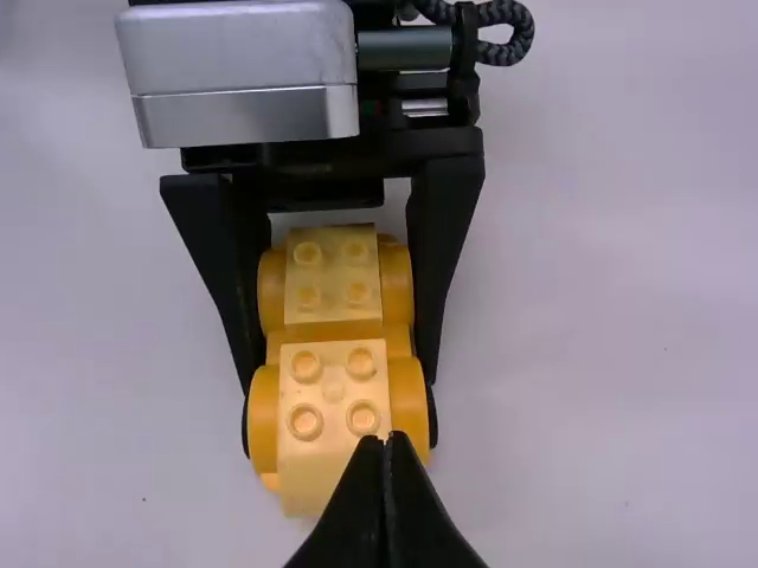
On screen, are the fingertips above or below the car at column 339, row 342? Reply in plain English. In the 2D image, the fingertips are below the car at column 339, row 342.
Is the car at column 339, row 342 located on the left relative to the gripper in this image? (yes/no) Yes.
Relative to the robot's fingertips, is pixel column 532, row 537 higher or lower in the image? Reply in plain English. In the image, pixel column 532, row 537 appears lower than the robot's fingertips.
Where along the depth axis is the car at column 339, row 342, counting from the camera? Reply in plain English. The camera is separated from the car at column 339, row 342 by 0.144 m.
